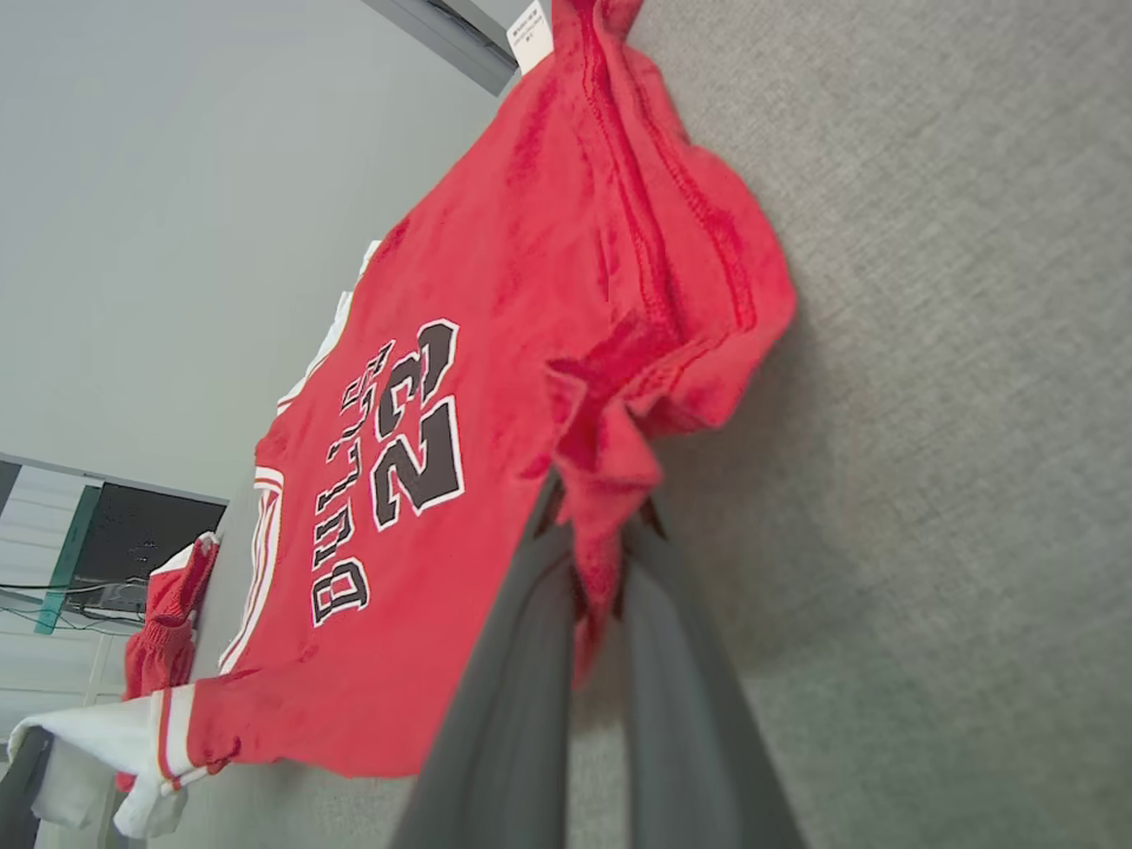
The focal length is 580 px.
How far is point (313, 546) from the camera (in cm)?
31.9
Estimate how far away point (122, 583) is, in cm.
178.0
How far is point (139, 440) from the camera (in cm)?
97.0
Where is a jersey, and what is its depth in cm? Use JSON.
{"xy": [568, 314], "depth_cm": 19.0}
